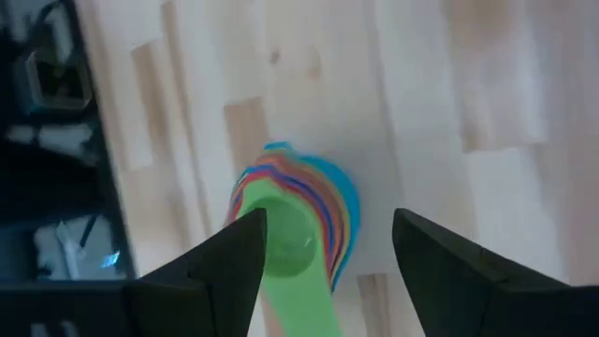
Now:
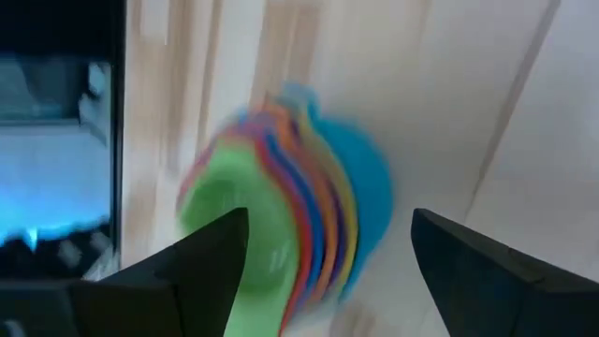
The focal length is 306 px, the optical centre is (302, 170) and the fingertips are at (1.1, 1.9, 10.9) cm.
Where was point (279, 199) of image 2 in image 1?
[302, 207]
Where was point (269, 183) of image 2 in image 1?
[292, 198]
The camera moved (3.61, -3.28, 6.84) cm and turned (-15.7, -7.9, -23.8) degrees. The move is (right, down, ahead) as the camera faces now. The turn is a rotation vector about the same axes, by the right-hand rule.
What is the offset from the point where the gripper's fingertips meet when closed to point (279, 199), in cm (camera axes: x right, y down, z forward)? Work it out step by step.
Same point in image 1: (302, 207)
Lens distortion: small
Corrected for the turn = (302, 207) rotated by (15.7, 7.9, 23.8) degrees = (346, 130)
Shift in y = 130 - 199 = -69 px
Pixels from centre = 130 - 170 = -40 px
Depth = (focal length · move down - pixels from centre · move ahead) / shift = (306 · (-3.28) - (-40) · 6.84) / (-69) = (-1003.68 - (-273.6)) / (-69) = -730.08 / (-69) = 10.6 cm
Right of the camera = (x - centre x) · depth / focal length = (279 - 302) · 10.6 / 306 = -0.8 cm
Down from the camera = (y - centre y) · depth / focal length = (199 - 170) · 10.6 / 306 = 1.0 cm
From the fingertips = (right, down, depth) - fingertips = (-0.8, 1.0, 10.6) - (1.1, 1.9, 10.9) = (-1.9, -0.9, -0.3) cm
Would the fingertips close on that exact spot? yes
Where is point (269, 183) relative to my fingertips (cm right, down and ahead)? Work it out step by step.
Same point in image 1: (292, 198)
Lens distortion: small
Corrected for the turn = (292, 198) rotated by (15.7, 7.9, 23.8) degrees = (340, 118)
Shift in x = 340 - 269 = 71 px
Pixels from centre = 340 - 302 = 38 px
Depth = (focal length · move right - pixels from centre · move ahead) / shift = (306 · 3.61 - 38 · 6.84) / 71 = (1104.66 - 259.92) / 71 = 844.74 / 71 = 11.9 cm
Right of the camera = (x - centre x) · depth / focal length = (269 - 302) · 11.9 / 306 = -1.3 cm
Down from the camera = (y - centre y) · depth / focal length = (183 - 170) · 11.9 / 306 = 0.5 cm
From the fingertips = (right, down, depth) - fingertips = (-1.3, 0.5, 11.9) - (1.1, 1.9, 10.9) = (-2.4, -1.4, 1.0) cm
Would the fingertips close on that exact spot? maybe
